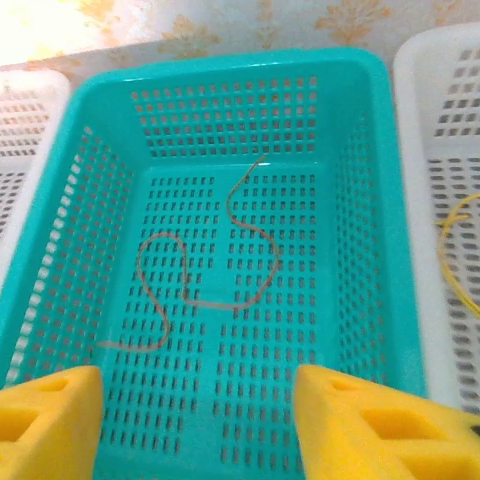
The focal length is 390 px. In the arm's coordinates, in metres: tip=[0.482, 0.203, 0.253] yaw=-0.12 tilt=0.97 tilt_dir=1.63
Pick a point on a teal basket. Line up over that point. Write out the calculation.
Teal basket: at (374, 200)
Where the gripper would land: (274, 427)
Gap right in the picture ≈ 0.084 m
Gap up in the picture ≈ 0.129 m
Picture right, in the arm's axes = (cos(yaw), sin(yaw)) = (cos(-0.12), sin(-0.12)) = (0.993, -0.120)
Picture up, in the arm's axes = (-sin(yaw), cos(yaw)) = (0.120, 0.993)
Move = gap right × picture right + gap up × picture up = 0.084 × (0.993, -0.120) + 0.129 × (0.120, 0.993) = (0.099, 0.118) m
Target = tip + move = (0.482, 0.203) + (0.099, 0.118) = (0.581, 0.321) m
Distance to move = √(0.099² + 0.118²) = 0.154 m
Lined up before the move (within 0.02 m)? 0.154 ≥ 0.02, so no
